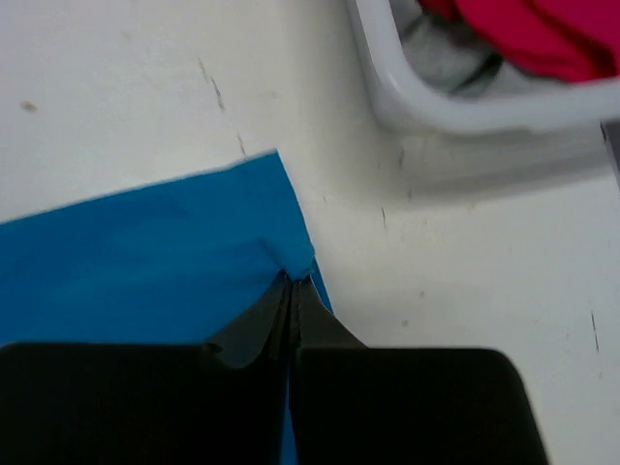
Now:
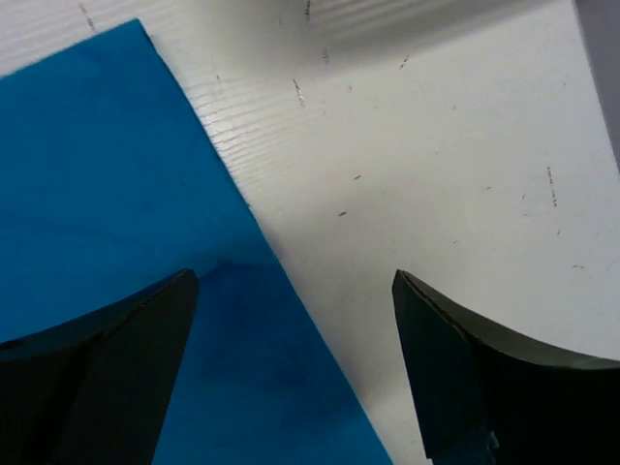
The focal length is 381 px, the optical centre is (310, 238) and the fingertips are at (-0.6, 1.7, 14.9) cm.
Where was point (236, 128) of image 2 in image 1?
[332, 237]
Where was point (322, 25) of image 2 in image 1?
[411, 172]
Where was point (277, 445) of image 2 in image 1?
out of view
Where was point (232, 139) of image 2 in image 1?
[326, 246]
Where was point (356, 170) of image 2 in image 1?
[419, 287]
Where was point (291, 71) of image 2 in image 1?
[380, 202]
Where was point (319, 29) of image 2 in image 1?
[408, 174]
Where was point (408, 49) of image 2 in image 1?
[477, 199]
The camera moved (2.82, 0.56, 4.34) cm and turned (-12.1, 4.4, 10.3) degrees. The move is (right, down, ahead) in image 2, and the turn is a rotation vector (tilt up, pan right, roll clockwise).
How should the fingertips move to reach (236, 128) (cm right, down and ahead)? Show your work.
Same point in image 1: (332, 237)
Lens distortion: small
With the camera's turn undone = (332, 237) rotated by (12.1, -4.4, -10.3) degrees = (295, 154)
Shift in x = 295 − 236 = 59 px
Pixels from centre = 295 − 310 = -15 px
Depth = (focal length × move right − pixels from centre × move ahead) ÷ shift = (381 × 2.82 − (-15) × 4.34) ÷ 59 = (1074.42 − (-65.1)) ÷ 59 = 1139.52 ÷ 59 = 19.3 cm
Right of the camera = (x − centre x) × depth ÷ focal length = (236 − 310) × 19.3 ÷ 381 = -3.7 cm
Down from the camera = (y − centre y) × depth ÷ focal length = (128 − 238) × 19.3 ÷ 381 = -5.6 cm
From the fingertips = (right, down, depth) − fingertips = (-3.7, -5.6, 19.3) − (-0.6, 1.7, 14.9) = (-3.1, -7.3, 4.4) cm
If I closed now, would that point be between the fingertips? no
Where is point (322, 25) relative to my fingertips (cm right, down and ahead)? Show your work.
Same point in image 1: (411, 172)
Lens distortion: small
With the camera's turn undone = (411, 172) rotated by (12.1, -4.4, -10.3) degrees = (364, 71)
Shift in y = 71 − 25 = 46 px
Pixels from centre = 71 − 238 = -167 px
Depth = (focal length × move down − pixels from centre × move ahead) ÷ shift = (381 × 0.56 − (-167) × 4.34) ÷ 46 = (213.36 − (-724.78)) ÷ 46 = 938.14 ÷ 46 = 20.4 cm
Right of the camera = (x − centre x) × depth ÷ focal length = (322 − 310) × 20.4 ÷ 381 = 0.6 cm
Down from the camera = (y − centre y) × depth ÷ focal length = (25 − 238) × 20.4 ÷ 381 = -11.4 cm
From the fingertips = (right, down, depth) − fingertips = (0.6, -11.4, 20.4) − (-0.6, 1.7, 14.9) = (1.2, -13.1, 5.5) cm
If I closed now, would that point be between the fingertips? no
